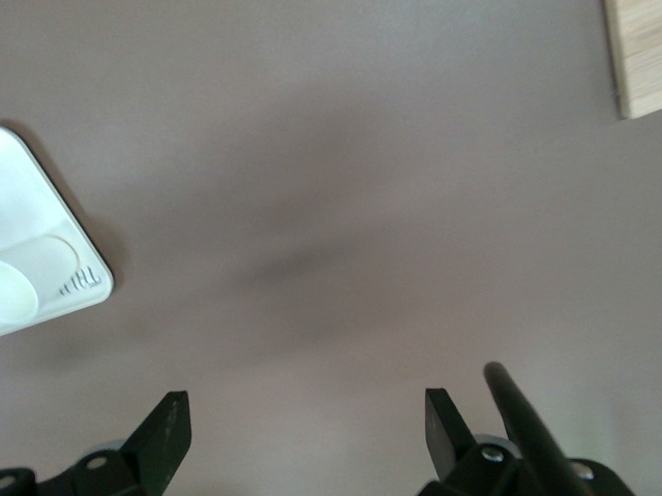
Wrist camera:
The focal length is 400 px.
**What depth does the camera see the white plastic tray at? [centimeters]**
Approximately 44.7 cm

